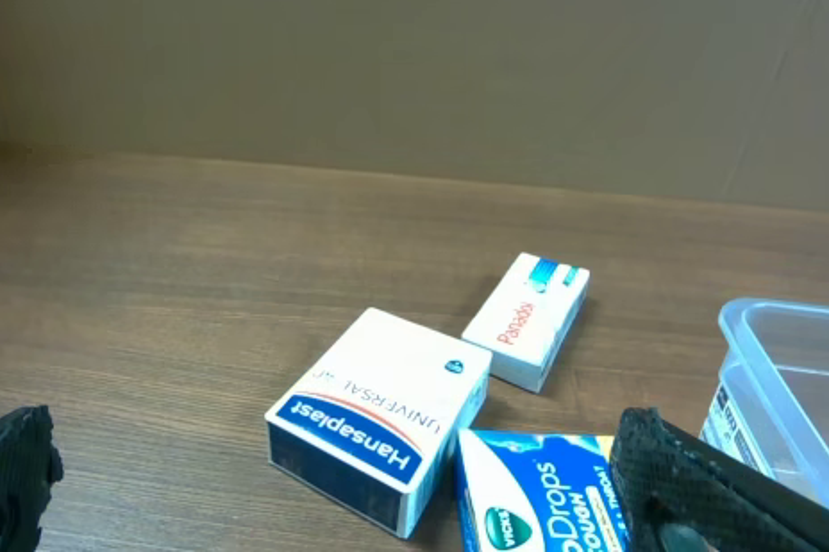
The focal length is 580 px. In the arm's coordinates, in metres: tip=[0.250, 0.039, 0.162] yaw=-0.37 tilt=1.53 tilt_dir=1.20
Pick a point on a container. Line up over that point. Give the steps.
Container: pixel (806, 418)
Going straight down, the gripper lands: below the image
Offset right in the image ≈ 0.160 m
Offset up in the image ≈ 0.074 m
Image right, in the arm's axes = (cos(yaw), sin(yaw)) = (cos(-0.37), sin(-0.37)) = (0.932, -0.362)
Image up, in the arm's axes = (-sin(yaw), cos(yaw)) = (0.362, 0.932)
Move = offset right · image right + offset up · image up = 0.160 · (0.932, -0.362) + 0.074 · (0.362, 0.932) = (0.176, 0.011) m
Target = tip + move = (0.250, 0.039) + (0.176, 0.011) = (0.426, 0.050) m
Length of the move = √(0.176² + 0.011²) = 0.176 m
Lined up before the move (within 0.02 m)? 0.176 ≥ 0.02, so no
